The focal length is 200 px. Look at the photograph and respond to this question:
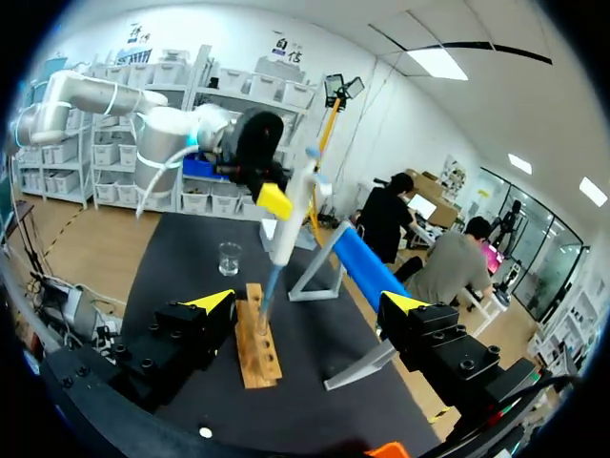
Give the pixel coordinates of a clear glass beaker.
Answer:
(230,258)

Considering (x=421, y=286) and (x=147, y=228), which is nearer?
(x=421, y=286)

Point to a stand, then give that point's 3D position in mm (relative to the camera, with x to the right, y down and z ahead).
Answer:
(361, 268), at (109, 94, 400)

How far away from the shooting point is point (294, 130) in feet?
6.842

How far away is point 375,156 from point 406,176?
4.266 ft

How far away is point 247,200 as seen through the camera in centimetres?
220.3

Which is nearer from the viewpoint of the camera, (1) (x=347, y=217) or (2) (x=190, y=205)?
(2) (x=190, y=205)

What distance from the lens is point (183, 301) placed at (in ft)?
1.382

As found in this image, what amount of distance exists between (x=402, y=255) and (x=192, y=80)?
11.287ft

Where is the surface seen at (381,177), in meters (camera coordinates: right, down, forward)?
(1.183, -0.734, 3.085)

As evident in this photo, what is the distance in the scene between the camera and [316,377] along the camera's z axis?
36.6 centimetres

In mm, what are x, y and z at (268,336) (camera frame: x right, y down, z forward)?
(-82, 228, 354)

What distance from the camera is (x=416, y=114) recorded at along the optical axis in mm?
2657

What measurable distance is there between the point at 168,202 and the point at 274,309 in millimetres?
2016

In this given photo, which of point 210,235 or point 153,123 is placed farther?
point 210,235

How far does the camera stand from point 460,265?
1.027 metres

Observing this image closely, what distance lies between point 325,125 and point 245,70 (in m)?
1.227

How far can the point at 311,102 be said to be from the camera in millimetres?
1743

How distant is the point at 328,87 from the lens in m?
1.819
